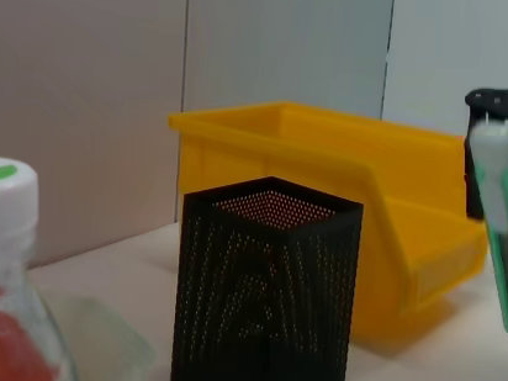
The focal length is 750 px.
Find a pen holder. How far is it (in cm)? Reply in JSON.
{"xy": [270, 244], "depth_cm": 36.8}
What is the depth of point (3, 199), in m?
0.162
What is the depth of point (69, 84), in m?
0.565
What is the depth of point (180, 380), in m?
0.417
